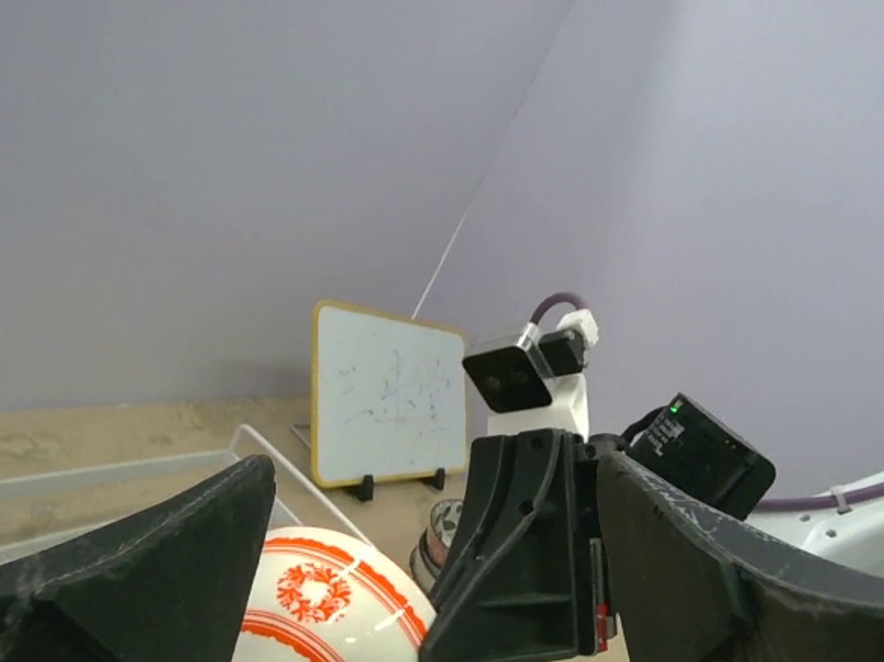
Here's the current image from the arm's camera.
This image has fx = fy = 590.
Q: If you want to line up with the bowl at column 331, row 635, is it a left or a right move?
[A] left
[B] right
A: A
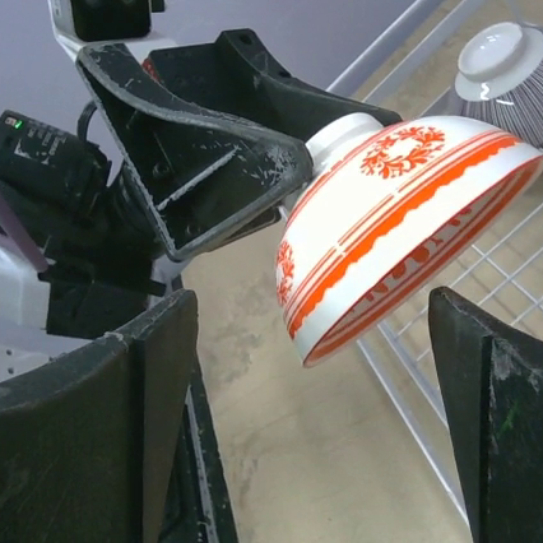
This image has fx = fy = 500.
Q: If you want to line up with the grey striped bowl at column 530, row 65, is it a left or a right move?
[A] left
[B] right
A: B
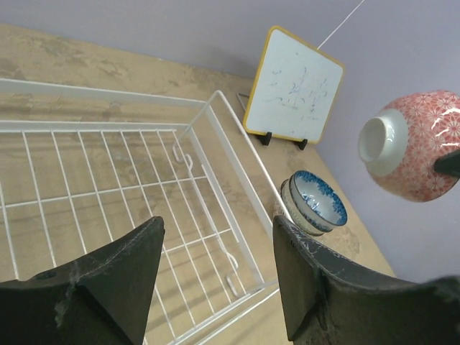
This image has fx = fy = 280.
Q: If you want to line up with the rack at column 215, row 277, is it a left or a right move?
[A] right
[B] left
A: B
